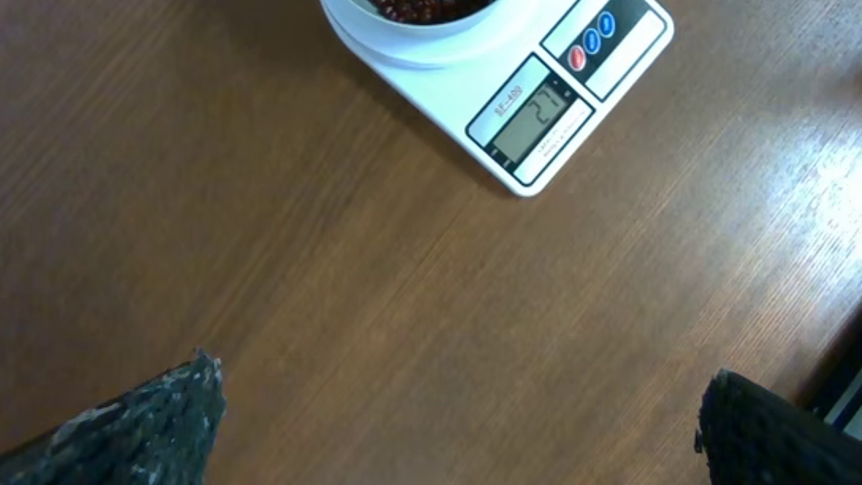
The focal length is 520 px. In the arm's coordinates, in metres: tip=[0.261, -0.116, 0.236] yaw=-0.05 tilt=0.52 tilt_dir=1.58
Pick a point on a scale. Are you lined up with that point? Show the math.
Scale: at (517, 76)
Spot straight below the gripper: (481, 287)
Offset right in the picture ≈ 0.022 m
Offset up in the picture ≈ 0.134 m
Picture right, in the arm's axes = (cos(yaw), sin(yaw)) = (cos(-0.05), sin(-0.05)) = (0.999, -0.050)
Picture up, in the arm's axes = (-sin(yaw), cos(yaw)) = (0.050, 0.999)
Move = offset right × picture right + offset up × picture up = 0.022 × (0.999, -0.050) + 0.134 × (0.050, 0.999) = (0.029, 0.133) m
Target = tip + move = (0.261, -0.116) + (0.029, 0.133) = (0.290, 0.017) m
Distance to move = √(0.029² + 0.133²) = 0.136 m
Lined up (within 0.02 m)? 0.136 ≥ 0.02, so no
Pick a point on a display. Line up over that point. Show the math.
Display: at (541, 110)
Spot straight below the gripper: (481, 287)
Offset right in the picture ≈ 0.038 m
Offset up in the picture ≈ 0.114 m
Picture right, in the arm's axes = (cos(yaw), sin(yaw)) = (cos(-0.05), sin(-0.05)) = (0.999, -0.050)
Picture up, in the arm's axes = (-sin(yaw), cos(yaw)) = (0.050, 0.999)
Move = offset right × picture right + offset up × picture up = 0.038 × (0.999, -0.050) + 0.114 × (0.050, 0.999) = (0.044, 0.112) m
Target = tip + move = (0.261, -0.116) + (0.044, 0.112) = (0.305, -0.004) m
Distance to move = √(0.044² + 0.112²) = 0.120 m
Lined up to begin with (within 0.02 m)? 0.120 ≥ 0.02, so no
